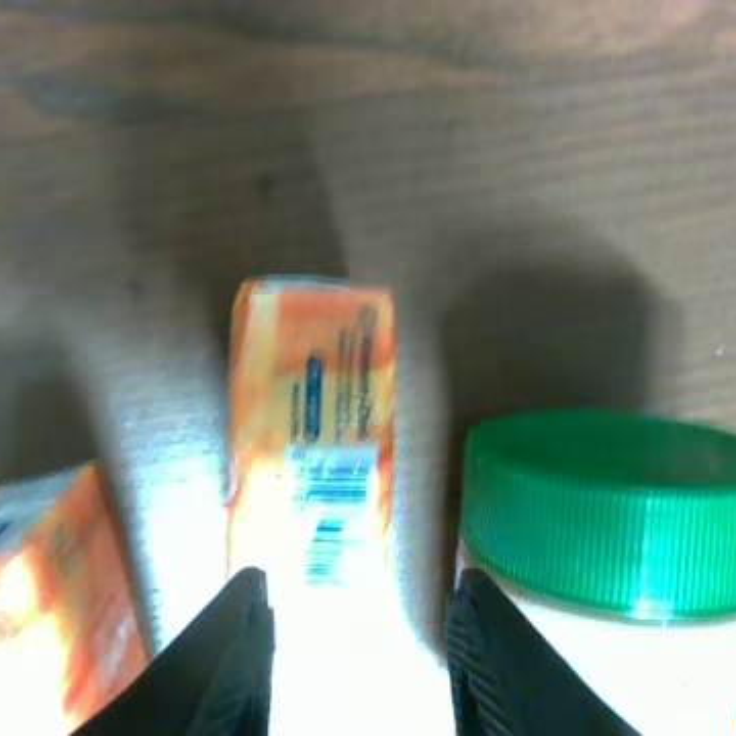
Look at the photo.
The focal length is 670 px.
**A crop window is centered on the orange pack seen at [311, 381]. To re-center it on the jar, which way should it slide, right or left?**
right

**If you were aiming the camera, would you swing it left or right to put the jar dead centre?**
right

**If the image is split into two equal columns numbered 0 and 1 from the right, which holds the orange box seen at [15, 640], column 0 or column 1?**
column 1

